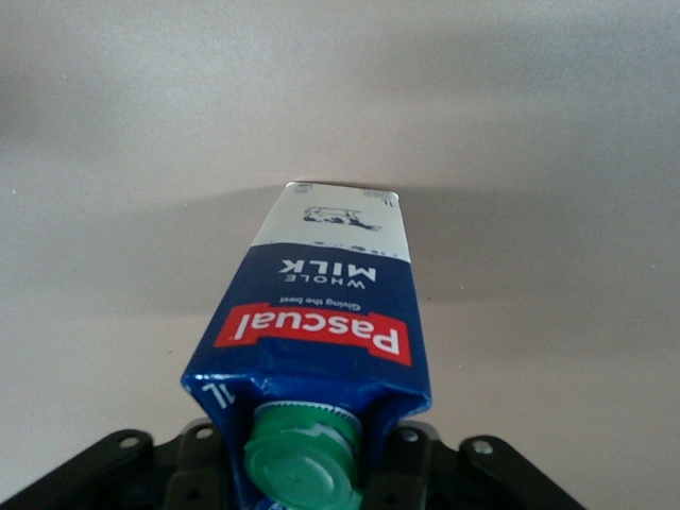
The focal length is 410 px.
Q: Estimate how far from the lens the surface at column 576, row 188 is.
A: Approximately 26.5 cm.
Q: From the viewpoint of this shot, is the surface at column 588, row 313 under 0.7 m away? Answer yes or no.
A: Yes.
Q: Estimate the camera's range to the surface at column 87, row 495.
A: Approximately 9.2 cm.
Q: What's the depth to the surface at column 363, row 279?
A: Approximately 14.2 cm.
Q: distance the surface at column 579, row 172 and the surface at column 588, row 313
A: Approximately 11.1 cm.
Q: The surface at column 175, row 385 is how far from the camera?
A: Approximately 34.9 cm.
